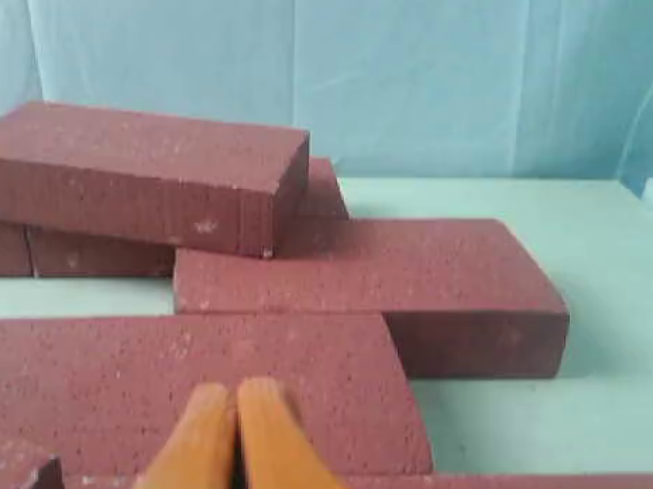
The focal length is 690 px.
Would the gripper still be short of the flat brick at x=76, y=378 after advancing 100 mm in the direction it points? Reply YES or NO. Answer: YES.
L/R offset to the flat brick at x=76, y=378 from the tips? Answer: Left: 81 mm.
